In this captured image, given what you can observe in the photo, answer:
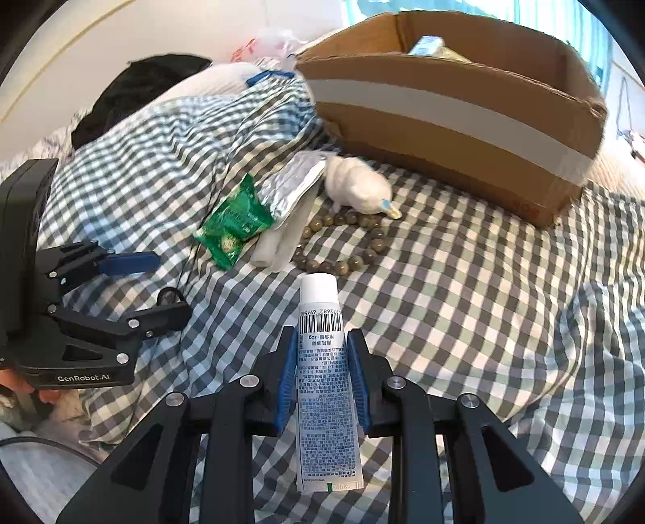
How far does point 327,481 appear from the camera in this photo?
7.6 centimetres

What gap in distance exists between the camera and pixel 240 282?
204 mm

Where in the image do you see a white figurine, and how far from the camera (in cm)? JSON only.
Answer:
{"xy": [357, 188], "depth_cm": 18.7}

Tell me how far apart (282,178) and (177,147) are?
0.159m

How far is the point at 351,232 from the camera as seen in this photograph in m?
0.211

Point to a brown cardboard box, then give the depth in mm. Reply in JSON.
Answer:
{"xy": [444, 113], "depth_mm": 143}

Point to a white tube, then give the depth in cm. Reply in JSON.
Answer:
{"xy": [325, 363], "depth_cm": 10.5}

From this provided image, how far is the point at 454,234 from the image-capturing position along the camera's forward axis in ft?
0.597

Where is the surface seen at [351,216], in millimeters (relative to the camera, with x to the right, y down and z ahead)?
(25, -50, 215)

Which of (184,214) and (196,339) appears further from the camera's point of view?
(184,214)

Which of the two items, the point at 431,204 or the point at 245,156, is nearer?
the point at 431,204

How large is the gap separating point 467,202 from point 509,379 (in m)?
0.161

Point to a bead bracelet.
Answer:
(347,242)

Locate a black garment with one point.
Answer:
(133, 97)

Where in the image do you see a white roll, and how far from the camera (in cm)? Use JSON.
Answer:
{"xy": [275, 240], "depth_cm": 21.1}

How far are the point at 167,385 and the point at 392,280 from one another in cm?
19.4

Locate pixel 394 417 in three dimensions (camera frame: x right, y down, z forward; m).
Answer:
(0.022, 0.045, 0.065)

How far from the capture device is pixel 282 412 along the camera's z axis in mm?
71

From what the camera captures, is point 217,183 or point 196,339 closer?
point 196,339

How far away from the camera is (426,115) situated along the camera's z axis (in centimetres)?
15.6

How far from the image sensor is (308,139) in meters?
0.274

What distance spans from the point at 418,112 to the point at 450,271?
0.129m

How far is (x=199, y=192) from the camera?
0.237 metres
